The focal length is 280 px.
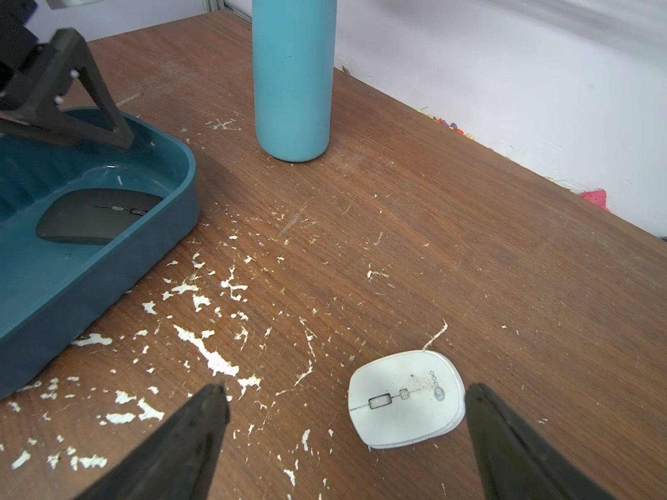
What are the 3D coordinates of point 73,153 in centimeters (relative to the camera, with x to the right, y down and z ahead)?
(-26.1, -9.1, 28.7)

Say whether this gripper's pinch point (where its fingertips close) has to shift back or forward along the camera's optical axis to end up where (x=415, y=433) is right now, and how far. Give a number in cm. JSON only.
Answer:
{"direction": "forward", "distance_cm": 10.7}

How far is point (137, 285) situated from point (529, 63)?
0.540 m

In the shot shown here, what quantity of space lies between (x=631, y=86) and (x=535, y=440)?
0.468 meters

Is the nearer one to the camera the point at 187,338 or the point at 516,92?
the point at 187,338

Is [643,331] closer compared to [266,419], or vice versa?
[266,419]

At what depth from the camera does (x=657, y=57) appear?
30.6cm

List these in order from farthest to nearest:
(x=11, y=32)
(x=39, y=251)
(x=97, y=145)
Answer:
(x=97, y=145) > (x=39, y=251) > (x=11, y=32)

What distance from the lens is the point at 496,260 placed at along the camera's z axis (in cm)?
33.6

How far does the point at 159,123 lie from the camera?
1.253 feet

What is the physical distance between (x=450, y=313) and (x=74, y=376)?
0.324m

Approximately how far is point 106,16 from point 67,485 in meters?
0.650

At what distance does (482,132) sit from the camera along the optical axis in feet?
1.521

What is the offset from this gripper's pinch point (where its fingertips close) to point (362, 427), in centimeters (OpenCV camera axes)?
(1.9, 7.4, 11.4)

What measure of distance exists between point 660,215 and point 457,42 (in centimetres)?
36.5

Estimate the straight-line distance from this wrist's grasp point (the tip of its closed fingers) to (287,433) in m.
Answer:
0.148

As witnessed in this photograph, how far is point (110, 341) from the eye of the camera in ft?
0.760

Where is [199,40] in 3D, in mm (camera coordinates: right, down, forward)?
(-252, -368, 527)

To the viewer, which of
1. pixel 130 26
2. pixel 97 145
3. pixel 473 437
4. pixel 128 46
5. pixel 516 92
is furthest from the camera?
pixel 130 26

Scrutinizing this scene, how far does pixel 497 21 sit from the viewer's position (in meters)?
0.376

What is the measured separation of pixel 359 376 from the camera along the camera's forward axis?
0.746 feet

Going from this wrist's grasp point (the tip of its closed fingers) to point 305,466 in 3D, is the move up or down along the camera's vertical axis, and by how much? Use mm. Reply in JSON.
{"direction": "down", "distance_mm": 97}

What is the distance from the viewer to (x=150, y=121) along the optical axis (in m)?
0.382

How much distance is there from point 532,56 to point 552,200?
0.633 ft

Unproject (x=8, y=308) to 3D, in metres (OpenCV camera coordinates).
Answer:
(-0.256, 0.043, 0.229)

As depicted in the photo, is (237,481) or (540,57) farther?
(540,57)

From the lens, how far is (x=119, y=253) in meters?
0.219
